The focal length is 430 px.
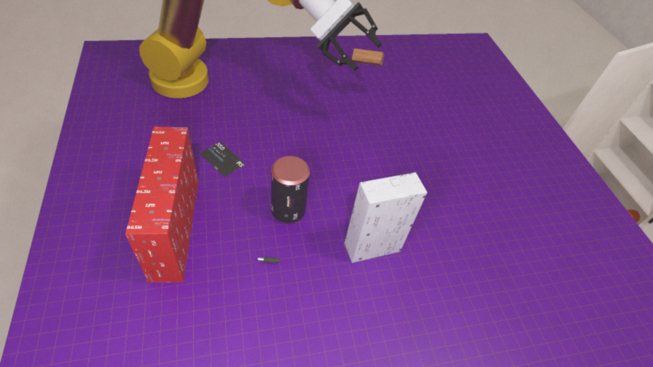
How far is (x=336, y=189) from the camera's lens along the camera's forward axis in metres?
0.86

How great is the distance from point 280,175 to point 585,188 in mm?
686

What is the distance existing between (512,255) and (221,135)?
0.64 metres

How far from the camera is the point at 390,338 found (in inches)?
26.71

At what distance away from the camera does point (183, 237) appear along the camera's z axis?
69.8cm

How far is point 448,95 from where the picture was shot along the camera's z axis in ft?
3.62

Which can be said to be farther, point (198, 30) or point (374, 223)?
point (198, 30)

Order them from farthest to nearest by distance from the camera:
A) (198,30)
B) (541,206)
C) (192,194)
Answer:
(198,30)
(541,206)
(192,194)

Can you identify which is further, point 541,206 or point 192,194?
point 541,206

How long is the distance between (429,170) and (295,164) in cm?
33.8

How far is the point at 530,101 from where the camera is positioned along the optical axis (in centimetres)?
112.3

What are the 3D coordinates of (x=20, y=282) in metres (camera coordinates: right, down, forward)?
(-1.124, 0.362, 1.562)

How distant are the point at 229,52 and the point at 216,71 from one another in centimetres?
8.9

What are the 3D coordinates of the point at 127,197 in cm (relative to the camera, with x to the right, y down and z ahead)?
(-37.3, 2.7, 79.9)

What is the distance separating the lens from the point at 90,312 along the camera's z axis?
657mm

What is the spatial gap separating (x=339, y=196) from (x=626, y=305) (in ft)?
1.81

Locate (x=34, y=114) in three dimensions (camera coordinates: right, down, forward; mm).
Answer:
(-1442, -340, 2104)

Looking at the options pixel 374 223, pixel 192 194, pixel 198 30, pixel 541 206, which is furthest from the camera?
pixel 198 30

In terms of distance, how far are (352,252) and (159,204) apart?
327 millimetres

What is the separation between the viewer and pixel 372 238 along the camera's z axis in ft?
2.33

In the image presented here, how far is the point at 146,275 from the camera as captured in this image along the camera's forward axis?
67.7 cm

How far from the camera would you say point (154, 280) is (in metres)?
0.69
